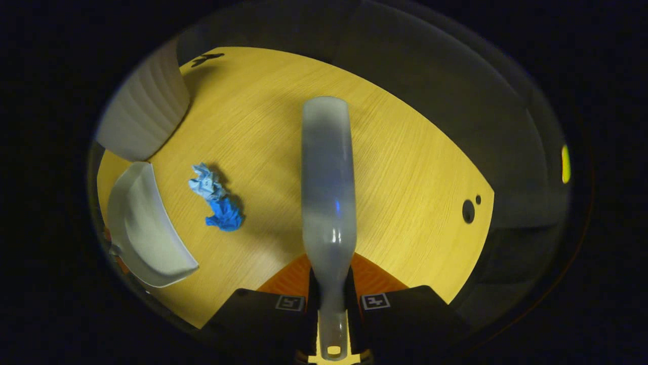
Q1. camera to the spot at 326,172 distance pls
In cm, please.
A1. 9.7 cm

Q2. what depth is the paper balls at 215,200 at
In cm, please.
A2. 15.2 cm

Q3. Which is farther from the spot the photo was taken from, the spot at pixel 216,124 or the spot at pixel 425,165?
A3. the spot at pixel 425,165

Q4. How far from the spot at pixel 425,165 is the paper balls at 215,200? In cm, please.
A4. 31.9 cm

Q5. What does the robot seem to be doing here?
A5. Cleaning up crumpled scraps

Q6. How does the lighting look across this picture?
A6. The table is lit with a warm yellowish tone, while the surroundings are very dark.

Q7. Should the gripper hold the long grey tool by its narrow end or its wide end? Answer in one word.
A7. Narrow

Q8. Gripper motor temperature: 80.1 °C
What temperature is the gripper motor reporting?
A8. The gripper motor is reporting 80.1 °C.

